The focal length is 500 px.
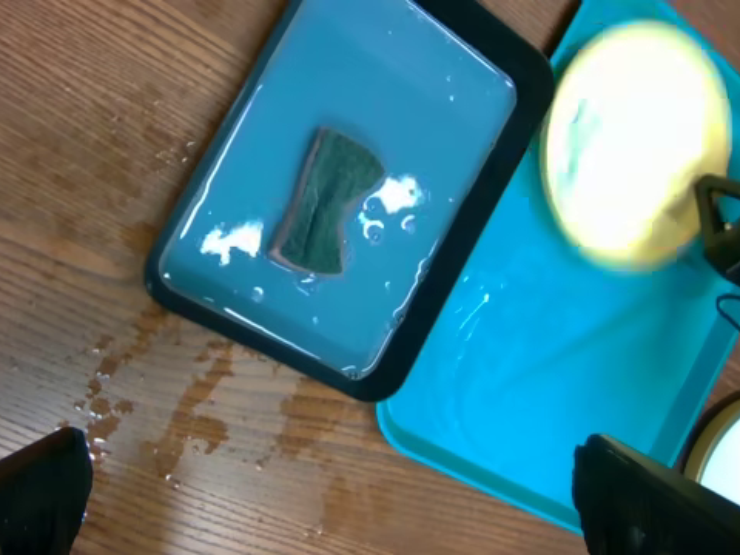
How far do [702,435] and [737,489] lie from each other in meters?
0.075

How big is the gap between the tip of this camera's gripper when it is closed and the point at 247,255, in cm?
25.4

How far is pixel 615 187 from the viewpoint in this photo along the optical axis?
42.6cm

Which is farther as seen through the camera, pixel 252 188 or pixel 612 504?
pixel 252 188

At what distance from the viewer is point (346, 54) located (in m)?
0.337

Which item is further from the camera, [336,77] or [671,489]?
[336,77]

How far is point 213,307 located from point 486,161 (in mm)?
224

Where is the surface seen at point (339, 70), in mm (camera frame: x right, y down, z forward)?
(-21, -140, 337)

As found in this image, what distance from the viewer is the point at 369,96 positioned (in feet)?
1.135

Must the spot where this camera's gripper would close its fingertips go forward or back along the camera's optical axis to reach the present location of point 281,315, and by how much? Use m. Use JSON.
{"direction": "forward", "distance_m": 0.251}

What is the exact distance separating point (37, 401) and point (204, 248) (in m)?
0.144

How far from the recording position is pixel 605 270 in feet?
1.436

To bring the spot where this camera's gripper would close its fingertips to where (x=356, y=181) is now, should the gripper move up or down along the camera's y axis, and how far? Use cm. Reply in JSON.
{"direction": "up", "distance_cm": 9.8}

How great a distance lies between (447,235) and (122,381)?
24.9cm

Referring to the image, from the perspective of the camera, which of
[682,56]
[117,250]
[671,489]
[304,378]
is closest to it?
[671,489]

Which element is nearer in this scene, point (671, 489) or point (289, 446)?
point (671, 489)

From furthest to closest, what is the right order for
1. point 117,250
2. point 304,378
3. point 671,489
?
point 304,378, point 117,250, point 671,489

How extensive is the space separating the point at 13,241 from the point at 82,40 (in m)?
0.129

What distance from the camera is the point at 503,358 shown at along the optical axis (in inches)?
16.31

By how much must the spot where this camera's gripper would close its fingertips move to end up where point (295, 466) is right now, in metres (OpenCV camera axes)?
(-0.048, 0.106, 0.273)

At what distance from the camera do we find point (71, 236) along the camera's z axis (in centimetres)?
29.9

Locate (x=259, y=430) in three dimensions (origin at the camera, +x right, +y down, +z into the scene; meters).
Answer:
(-0.080, 0.111, 0.356)

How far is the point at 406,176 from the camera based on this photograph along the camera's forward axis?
0.362 meters

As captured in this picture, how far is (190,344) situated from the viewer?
1.088ft

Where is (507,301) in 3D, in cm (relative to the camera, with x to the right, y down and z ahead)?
(10.9, 1.9, 40.9)

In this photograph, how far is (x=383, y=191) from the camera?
1.174 ft

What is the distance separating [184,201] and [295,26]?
13.5cm
